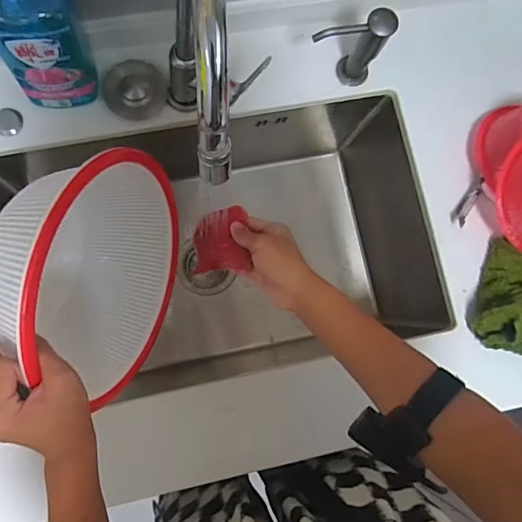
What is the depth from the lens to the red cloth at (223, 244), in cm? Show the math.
Edges: (235, 205), (235, 272)
Actual size across the line of sight ≈ 7.9 cm
Size in the image = 272 - 205 = 67 px
Focal length ≈ 460 px
Depth = focal length × actual size / size in the image = 460 × 7.9 / 67 = 54.2 cm
